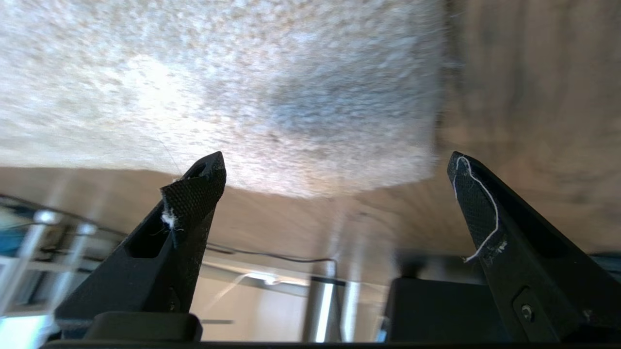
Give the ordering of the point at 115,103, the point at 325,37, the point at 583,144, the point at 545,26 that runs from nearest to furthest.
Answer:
the point at 545,26 < the point at 325,37 < the point at 583,144 < the point at 115,103

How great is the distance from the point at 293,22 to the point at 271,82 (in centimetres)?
3.7

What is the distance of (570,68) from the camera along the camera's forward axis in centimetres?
10.4

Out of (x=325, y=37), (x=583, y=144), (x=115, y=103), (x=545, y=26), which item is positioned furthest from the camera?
(x=115, y=103)

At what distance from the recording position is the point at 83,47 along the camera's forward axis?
149 mm

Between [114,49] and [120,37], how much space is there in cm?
1.2

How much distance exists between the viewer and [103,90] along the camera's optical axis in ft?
0.594

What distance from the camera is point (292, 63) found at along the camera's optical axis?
133 mm

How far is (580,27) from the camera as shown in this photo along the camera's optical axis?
9.2 cm

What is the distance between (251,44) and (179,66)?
43mm

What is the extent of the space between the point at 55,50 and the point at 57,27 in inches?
0.81

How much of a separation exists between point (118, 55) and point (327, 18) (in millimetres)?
106

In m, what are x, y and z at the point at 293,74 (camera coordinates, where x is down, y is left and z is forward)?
(-0.047, 0.007, 0.139)

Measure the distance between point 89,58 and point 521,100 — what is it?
19.8cm

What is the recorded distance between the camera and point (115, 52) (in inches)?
5.79

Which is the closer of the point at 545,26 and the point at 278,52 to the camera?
the point at 545,26

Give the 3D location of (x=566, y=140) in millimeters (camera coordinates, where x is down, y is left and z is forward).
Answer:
(-18, -113, 138)

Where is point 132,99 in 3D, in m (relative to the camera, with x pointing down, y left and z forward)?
(-0.047, 0.105, 0.184)

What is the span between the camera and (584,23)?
9.0cm

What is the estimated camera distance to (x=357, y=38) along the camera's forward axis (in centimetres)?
11.5

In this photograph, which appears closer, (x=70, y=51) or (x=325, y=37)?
(x=325, y=37)

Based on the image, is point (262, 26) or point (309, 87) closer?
point (262, 26)

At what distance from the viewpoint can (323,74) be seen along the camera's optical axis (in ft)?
0.447
